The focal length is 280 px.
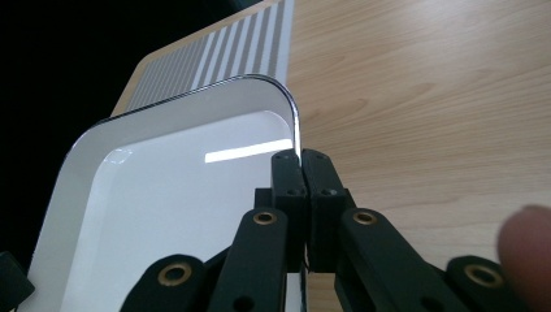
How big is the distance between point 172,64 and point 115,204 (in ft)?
1.133

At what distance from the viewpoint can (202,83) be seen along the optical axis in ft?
1.250

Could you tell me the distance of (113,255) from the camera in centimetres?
16.2

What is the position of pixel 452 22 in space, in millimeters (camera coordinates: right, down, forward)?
(150, -112, 234)

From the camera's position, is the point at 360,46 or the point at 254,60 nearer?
the point at 360,46

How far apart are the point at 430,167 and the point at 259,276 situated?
0.169m

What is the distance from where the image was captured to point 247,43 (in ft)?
1.245

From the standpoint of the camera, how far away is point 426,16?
9.88 inches

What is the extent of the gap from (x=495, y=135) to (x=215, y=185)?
175mm

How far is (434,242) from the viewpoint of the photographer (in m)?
0.162

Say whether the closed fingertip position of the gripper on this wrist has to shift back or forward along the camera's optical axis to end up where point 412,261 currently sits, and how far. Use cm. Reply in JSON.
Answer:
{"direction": "back", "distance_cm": 5.7}

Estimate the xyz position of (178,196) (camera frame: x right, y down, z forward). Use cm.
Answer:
(-5.7, 2.4, 16.7)

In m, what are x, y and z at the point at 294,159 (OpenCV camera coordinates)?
(0.007, 0.001, 0.098)

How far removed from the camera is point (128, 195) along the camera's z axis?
0.178 metres

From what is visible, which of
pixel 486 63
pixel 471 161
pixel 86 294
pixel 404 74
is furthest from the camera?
pixel 404 74

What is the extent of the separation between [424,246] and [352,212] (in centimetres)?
11.8

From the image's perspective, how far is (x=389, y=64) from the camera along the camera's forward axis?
24.4 centimetres

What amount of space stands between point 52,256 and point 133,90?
399 mm

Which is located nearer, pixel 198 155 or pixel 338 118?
pixel 198 155

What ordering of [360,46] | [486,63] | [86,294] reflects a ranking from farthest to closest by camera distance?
[360,46]
[486,63]
[86,294]

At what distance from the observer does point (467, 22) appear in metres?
0.227

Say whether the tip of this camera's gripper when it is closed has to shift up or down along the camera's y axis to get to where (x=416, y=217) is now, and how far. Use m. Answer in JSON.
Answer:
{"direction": "down", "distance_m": 0.029}

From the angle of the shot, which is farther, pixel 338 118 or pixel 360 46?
pixel 360 46

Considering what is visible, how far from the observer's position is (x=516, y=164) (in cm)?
16.2

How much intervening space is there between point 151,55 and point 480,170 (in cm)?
54.5

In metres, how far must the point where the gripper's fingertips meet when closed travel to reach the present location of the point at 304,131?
0.143

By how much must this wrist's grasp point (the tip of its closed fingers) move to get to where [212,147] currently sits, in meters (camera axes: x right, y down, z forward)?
(-0.047, -0.014, 0.060)
